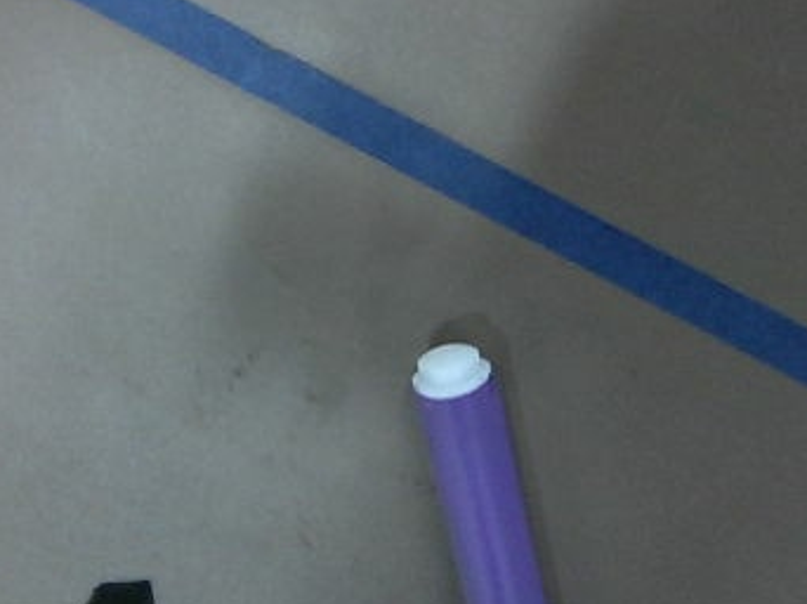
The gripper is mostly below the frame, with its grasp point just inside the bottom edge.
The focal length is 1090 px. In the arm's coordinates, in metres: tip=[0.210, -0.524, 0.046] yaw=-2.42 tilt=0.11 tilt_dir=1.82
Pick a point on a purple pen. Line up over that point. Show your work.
Purple pen: at (456, 390)
Where the gripper would land: (478, 463)
Error right in the picture ~ -0.004 m
Error up in the picture ~ 0.014 m
Picture right, in the arm's axes = (cos(yaw), sin(yaw)) = (cos(-2.42), sin(-2.42)) = (-0.751, -0.661)
Picture up, in the arm's axes = (-sin(yaw), cos(yaw)) = (0.661, -0.751)
Move = error right * picture right + error up * picture up = -0.004 * (-0.751, -0.661) + 0.014 * (0.661, -0.751) = (0.012, -0.008) m
Target = tip + move = (0.210, -0.524) + (0.012, -0.008) = (0.222, -0.532) m
Distance to move = sqrt(0.012**2 + (-0.008)**2) = 0.014 m
Already lined up (within 0.02 m)? 0.014 < 0.02, so yes
